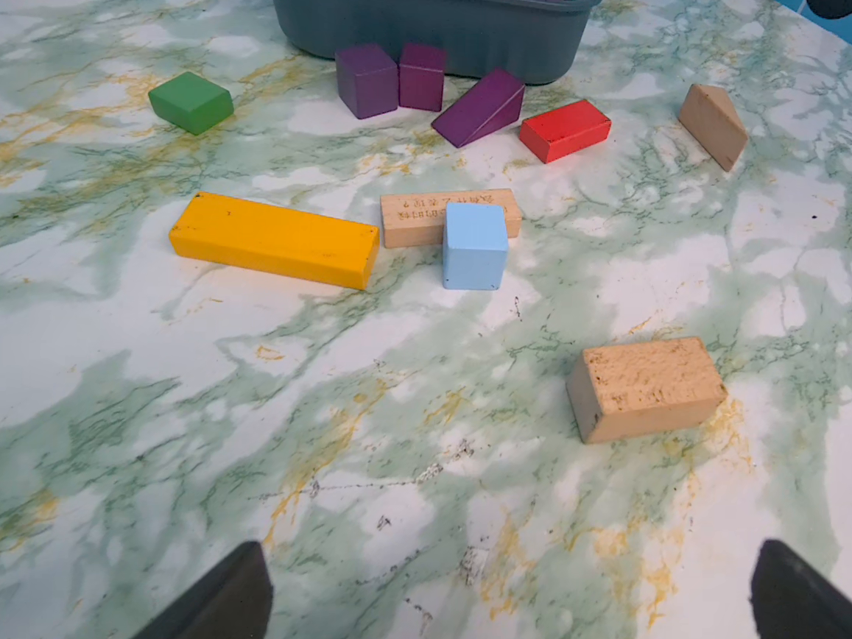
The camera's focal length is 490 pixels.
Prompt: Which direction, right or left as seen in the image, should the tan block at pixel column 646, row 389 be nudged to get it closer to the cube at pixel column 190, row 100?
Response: left

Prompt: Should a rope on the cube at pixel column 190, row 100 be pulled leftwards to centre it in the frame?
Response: no

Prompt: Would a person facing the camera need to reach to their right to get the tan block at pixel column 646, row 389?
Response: no

